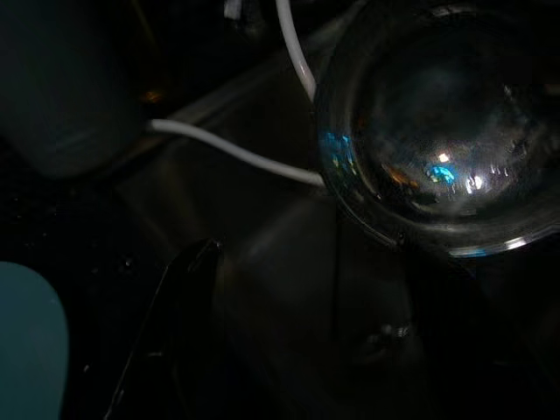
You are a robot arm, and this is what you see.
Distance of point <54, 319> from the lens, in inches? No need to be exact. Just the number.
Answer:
7
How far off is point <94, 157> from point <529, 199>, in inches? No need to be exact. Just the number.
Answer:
12
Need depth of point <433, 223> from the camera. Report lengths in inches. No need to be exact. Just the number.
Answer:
8
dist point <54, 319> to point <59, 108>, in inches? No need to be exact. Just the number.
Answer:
7
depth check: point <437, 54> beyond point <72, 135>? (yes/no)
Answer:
No
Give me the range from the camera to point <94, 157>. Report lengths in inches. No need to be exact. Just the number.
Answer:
12
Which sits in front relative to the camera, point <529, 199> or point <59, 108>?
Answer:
point <529, 199>
